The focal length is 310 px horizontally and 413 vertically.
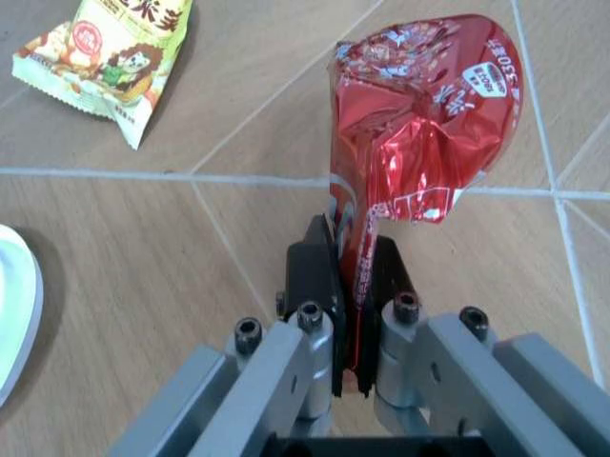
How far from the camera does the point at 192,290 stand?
0.166m

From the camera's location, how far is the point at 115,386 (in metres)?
0.154

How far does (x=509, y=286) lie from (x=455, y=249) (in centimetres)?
2.8

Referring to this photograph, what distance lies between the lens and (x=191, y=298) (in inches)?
6.48

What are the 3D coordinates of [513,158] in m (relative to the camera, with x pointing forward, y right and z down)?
(0.170, 0.119, -0.030)

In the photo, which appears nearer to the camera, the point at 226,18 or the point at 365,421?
the point at 365,421

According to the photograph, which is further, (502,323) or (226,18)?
(226,18)

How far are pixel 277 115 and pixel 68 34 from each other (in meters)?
0.155

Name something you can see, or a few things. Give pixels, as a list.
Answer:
- red wrapper [419,114]

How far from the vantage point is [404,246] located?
6.36 inches

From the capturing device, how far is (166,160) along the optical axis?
195 millimetres

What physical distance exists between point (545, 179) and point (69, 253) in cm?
27.3

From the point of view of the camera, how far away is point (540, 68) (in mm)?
188

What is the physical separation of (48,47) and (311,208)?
0.201m

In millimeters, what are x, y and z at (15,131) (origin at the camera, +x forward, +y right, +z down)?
(218, -205, -53)

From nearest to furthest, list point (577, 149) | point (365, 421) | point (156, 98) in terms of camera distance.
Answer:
1. point (365, 421)
2. point (577, 149)
3. point (156, 98)

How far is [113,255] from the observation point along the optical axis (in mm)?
178

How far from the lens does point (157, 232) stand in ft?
0.589
